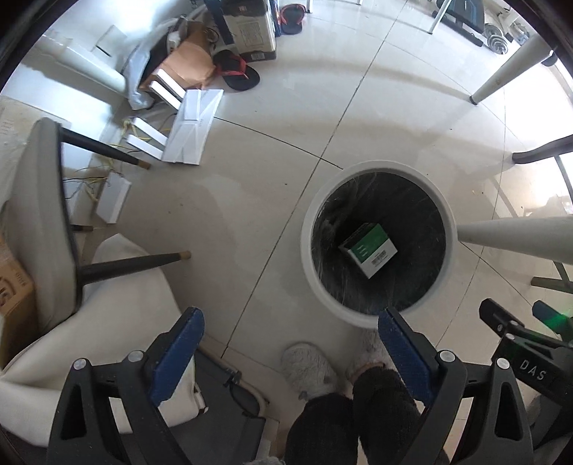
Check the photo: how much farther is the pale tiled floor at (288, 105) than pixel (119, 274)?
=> 26.8 cm.
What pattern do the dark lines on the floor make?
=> A grid of large tiles
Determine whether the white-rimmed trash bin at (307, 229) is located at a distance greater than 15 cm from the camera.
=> Yes.
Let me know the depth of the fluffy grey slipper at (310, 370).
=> 51.2 cm.
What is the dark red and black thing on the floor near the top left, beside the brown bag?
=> It looks like a flip-flop sandal.
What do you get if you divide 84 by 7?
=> Dividing 84 by 7 gives 12.
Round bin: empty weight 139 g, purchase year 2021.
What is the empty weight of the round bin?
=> The round bin's empty weight is 139 g.
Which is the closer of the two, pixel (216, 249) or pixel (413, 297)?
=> Pixel (413, 297).
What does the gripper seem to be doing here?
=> It seems to be putting a small box into a round container or taking it out.
